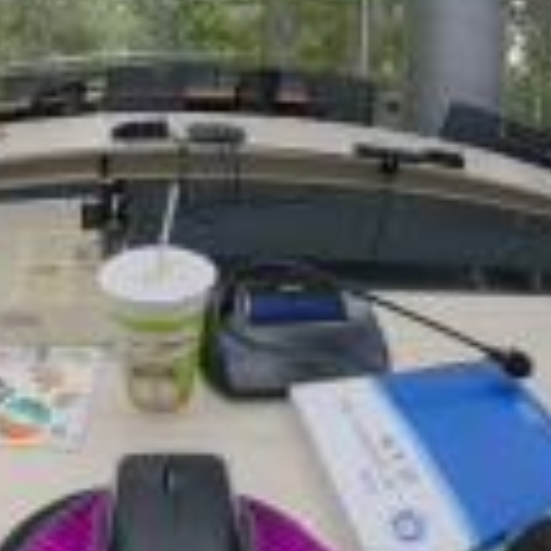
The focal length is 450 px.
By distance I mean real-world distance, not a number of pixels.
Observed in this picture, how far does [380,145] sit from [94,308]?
4.716ft

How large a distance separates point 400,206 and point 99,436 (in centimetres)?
191.4

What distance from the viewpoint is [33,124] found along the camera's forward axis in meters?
1.876

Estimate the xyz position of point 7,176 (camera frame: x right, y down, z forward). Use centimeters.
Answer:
(-89.8, -37.5, 132.0)

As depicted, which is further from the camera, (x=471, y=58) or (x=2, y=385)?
(x=471, y=58)

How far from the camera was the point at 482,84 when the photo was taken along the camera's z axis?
3338 mm

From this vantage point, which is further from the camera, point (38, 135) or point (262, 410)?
point (38, 135)

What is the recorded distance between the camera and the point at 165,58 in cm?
444.0

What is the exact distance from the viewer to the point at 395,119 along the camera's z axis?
411.2 centimetres

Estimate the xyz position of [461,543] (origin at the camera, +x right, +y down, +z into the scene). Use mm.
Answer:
(152, 187, 267)

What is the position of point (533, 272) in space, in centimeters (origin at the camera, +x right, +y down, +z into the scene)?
(166.7, -7.2, 248.4)

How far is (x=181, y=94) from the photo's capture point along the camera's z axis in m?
2.288

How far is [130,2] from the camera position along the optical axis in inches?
157.85

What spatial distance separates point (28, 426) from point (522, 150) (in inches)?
160.96

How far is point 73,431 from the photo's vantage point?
0.346 m

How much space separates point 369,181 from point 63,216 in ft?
4.352

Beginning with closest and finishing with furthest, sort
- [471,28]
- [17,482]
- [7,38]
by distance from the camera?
[17,482]
[471,28]
[7,38]

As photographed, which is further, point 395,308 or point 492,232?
point 492,232

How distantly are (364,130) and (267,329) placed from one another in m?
1.976

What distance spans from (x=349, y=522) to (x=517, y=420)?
0.229m

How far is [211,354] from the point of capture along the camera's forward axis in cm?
43.9

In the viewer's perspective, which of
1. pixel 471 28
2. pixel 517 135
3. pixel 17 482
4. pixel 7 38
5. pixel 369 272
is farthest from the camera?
pixel 7 38

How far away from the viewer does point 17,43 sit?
149.64 inches
